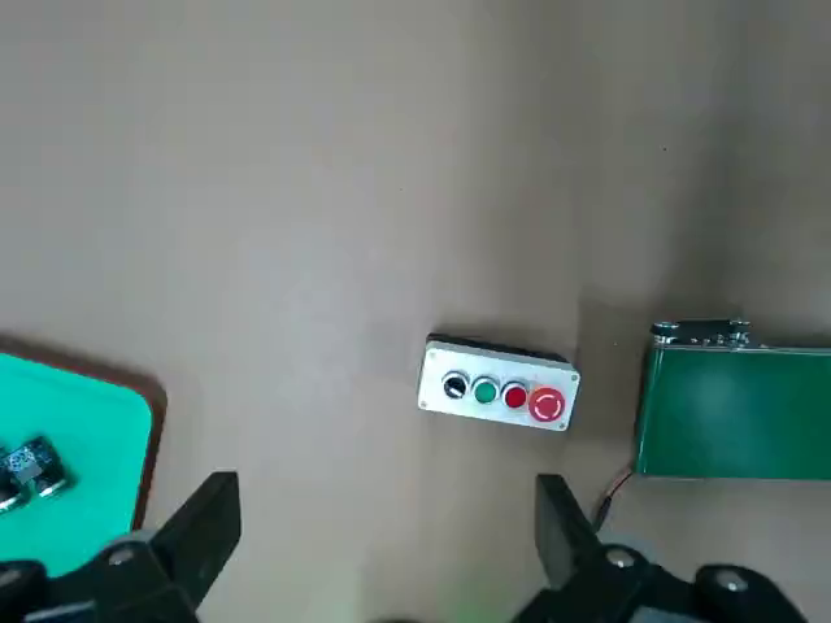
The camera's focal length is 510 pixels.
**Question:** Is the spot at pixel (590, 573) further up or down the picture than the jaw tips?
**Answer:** Down

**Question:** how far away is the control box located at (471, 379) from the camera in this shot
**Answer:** 55.2cm

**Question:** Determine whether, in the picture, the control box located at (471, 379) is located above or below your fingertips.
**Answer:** Above

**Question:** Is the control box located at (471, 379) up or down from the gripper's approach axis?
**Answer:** Down

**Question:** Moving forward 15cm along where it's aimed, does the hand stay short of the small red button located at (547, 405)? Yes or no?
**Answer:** Yes

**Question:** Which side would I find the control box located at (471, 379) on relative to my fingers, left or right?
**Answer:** Right

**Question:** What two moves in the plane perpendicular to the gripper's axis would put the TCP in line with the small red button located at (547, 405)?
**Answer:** Right 14.1cm / down 9.2cm

